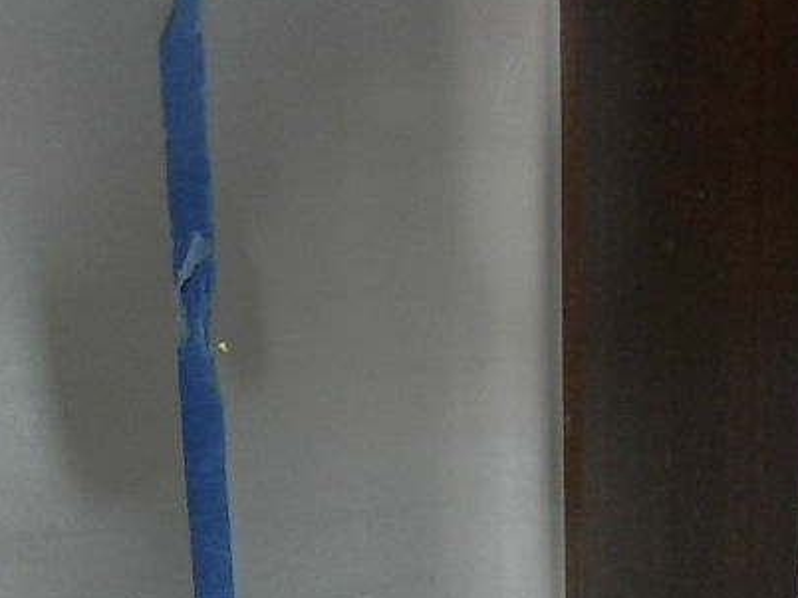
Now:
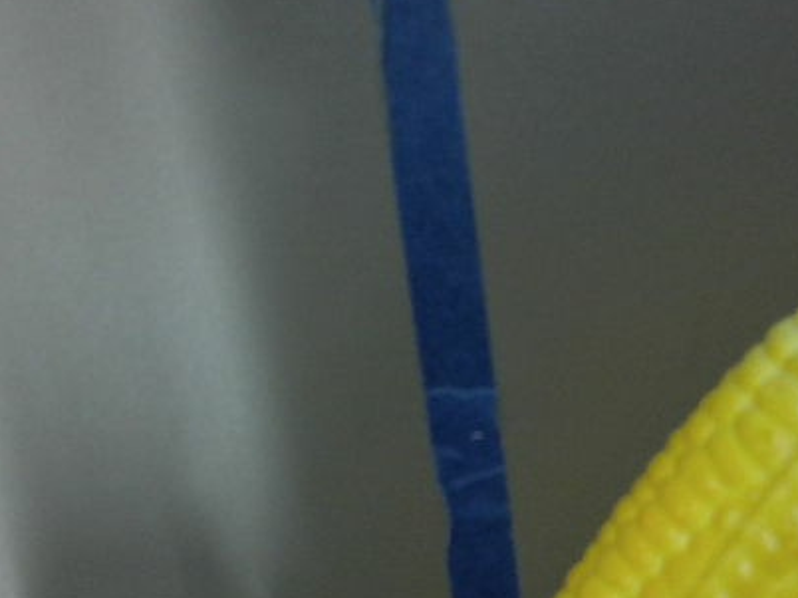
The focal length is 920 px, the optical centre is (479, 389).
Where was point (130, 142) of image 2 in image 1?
out of view
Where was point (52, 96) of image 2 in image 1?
out of view
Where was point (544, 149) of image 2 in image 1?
out of view
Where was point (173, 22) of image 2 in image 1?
out of view
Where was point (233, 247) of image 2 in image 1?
out of view
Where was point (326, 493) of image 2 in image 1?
out of view
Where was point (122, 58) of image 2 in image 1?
out of view
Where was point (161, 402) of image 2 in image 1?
out of view
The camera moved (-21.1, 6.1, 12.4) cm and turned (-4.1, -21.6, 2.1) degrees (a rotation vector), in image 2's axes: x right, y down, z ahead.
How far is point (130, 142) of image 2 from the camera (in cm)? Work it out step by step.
Same point in image 1: out of view, so can't triangulate
Depth by eye ≈ 12.3 cm
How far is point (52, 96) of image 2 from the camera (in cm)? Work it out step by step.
Same point in image 1: out of view, so can't triangulate
Depth by eye ≈ 12.1 cm
